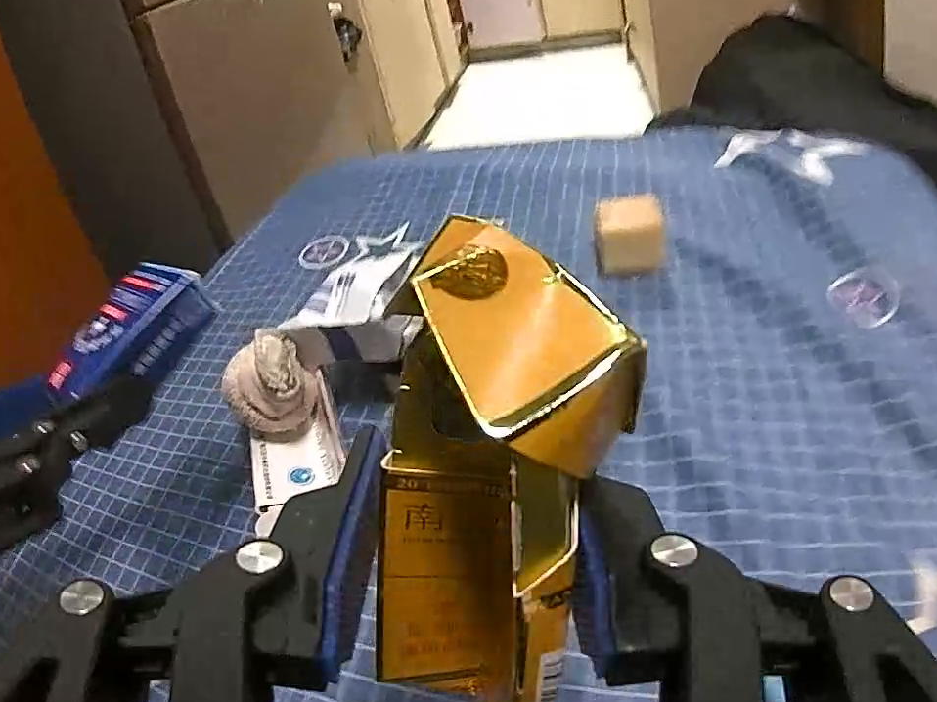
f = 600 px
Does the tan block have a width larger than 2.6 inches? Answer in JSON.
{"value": false}
